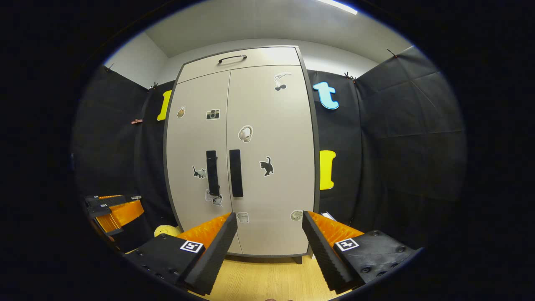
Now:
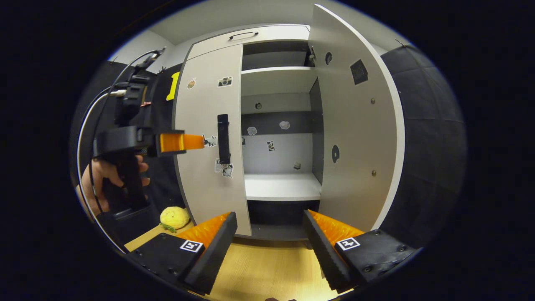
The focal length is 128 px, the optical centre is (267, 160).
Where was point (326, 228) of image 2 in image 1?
on the gripper
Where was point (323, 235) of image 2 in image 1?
on the gripper
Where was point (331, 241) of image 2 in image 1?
on the gripper
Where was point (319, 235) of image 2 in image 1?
on the gripper
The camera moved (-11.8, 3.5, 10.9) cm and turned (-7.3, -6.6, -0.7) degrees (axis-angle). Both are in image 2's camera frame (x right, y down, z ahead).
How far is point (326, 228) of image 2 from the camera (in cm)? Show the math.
Match in image 1: it moves with the camera, so can't triangulate
Depth by eye ≈ 8.9 cm
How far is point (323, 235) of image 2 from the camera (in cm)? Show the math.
Match in image 1: it moves with the camera, so can't triangulate
Depth by eye ≈ 7.9 cm
